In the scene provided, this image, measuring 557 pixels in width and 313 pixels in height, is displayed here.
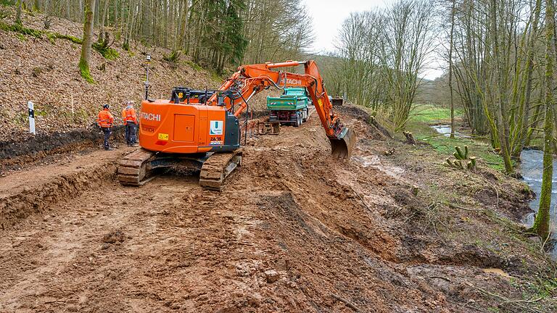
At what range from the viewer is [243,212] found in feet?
22.4

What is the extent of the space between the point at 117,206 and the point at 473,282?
6.27 m

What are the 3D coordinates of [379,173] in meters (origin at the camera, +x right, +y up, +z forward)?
(3.38, -0.57, 13.29)

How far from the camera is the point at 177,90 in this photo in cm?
887

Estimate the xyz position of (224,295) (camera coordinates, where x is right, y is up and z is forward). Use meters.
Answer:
(-0.56, -1.46, 4.16)

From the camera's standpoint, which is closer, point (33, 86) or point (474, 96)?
point (33, 86)

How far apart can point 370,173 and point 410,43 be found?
57.8 feet

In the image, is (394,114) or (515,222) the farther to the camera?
(394,114)

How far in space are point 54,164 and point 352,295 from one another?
756 cm

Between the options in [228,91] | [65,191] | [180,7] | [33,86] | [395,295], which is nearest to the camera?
[395,295]

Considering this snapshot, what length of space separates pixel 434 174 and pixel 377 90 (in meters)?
23.5

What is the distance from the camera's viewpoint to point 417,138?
24.2 meters

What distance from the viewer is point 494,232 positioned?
29.3 feet

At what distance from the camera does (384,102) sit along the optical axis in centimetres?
3362

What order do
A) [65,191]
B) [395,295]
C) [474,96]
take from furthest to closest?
[474,96]
[65,191]
[395,295]

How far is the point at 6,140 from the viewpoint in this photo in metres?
9.02

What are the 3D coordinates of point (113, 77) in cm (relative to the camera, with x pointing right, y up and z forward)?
(-668, 319, 1612)

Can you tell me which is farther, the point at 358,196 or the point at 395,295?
the point at 358,196

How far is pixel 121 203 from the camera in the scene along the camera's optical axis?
731 centimetres

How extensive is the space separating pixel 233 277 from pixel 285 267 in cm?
74

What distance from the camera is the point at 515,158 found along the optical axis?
63.1 ft

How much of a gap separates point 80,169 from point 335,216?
5.49m

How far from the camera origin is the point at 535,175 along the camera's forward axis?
16.1 metres
